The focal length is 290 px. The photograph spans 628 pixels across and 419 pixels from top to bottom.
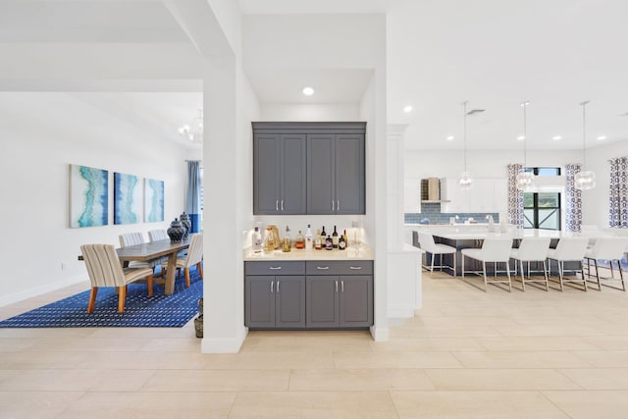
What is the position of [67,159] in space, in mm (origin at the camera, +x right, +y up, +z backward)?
(-4116, 835, -4836)

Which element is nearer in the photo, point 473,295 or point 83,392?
point 83,392

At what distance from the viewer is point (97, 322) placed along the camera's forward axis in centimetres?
342

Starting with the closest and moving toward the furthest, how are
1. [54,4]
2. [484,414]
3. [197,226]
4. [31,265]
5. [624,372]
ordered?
[484,414]
[624,372]
[54,4]
[31,265]
[197,226]

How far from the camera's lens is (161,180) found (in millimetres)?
7355

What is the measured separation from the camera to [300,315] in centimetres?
303

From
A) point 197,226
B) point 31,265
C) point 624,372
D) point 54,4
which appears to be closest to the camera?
point 624,372

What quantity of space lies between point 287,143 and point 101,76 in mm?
2027

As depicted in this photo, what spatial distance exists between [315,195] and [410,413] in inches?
84.5

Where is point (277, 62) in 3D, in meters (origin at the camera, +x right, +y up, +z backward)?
(-0.37, 1.49, -2.94)

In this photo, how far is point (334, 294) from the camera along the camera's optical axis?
3.03 m

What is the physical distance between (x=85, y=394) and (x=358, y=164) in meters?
3.11

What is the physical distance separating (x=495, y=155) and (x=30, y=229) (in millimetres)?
10969

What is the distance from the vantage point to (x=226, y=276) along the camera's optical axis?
9.04ft

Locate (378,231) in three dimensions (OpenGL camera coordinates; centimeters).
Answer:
(65, -22, -293)

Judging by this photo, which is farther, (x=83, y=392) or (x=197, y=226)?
(x=197, y=226)

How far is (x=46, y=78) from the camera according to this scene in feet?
9.87

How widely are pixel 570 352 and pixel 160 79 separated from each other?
15.9 feet

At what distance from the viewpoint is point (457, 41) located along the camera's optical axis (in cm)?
336

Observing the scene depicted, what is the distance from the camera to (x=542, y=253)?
4840mm

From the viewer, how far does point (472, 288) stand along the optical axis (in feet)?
16.0

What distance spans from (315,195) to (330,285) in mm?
1000

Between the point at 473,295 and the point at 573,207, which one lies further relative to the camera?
the point at 573,207
